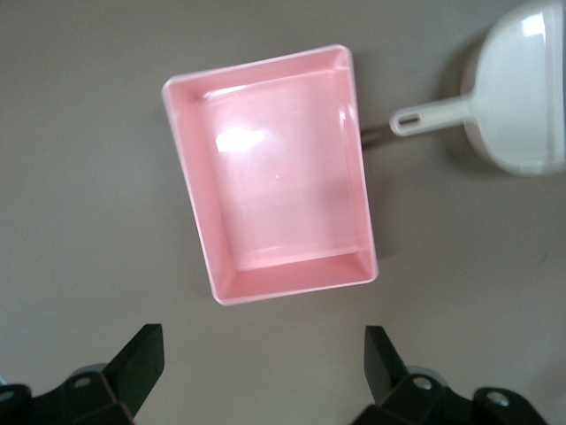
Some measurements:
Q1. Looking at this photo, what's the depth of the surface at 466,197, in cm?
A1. The depth is 56.3 cm.

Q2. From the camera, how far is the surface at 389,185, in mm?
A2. The surface at 389,185 sits about 562 mm away.

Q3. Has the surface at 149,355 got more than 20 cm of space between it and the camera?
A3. no

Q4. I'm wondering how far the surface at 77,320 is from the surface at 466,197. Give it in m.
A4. Looks like 0.728 m.

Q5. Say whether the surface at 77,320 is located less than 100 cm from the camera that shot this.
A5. yes

